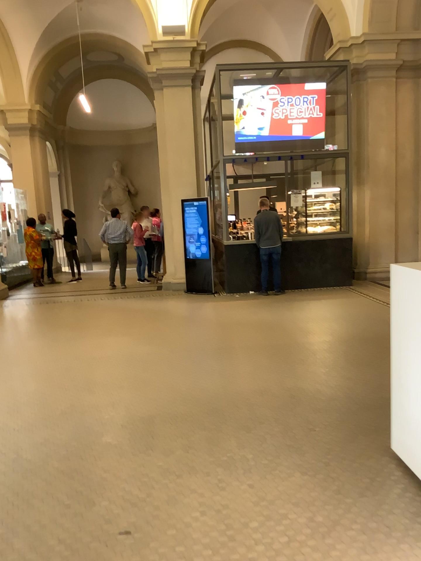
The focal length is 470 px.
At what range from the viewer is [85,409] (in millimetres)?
3664

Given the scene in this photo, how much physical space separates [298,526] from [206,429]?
3.68 feet

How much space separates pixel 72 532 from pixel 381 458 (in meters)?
1.77

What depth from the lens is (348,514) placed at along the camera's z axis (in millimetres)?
2271

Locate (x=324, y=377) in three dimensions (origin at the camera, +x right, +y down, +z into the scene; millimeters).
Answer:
(996, 864, 4105)

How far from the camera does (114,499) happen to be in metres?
2.48

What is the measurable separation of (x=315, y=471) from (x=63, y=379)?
8.60 feet

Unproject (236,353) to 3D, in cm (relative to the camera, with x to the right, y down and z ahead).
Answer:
(27, 78, 491)

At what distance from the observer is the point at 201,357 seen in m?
4.83

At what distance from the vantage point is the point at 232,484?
101 inches

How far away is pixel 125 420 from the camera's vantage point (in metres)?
3.43

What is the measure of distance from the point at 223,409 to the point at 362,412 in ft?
3.32

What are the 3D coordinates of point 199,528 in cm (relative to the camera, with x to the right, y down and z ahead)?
(-6, 119, 222)

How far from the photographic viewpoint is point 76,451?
3016 millimetres

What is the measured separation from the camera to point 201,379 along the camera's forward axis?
166 inches

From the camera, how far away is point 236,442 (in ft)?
9.94
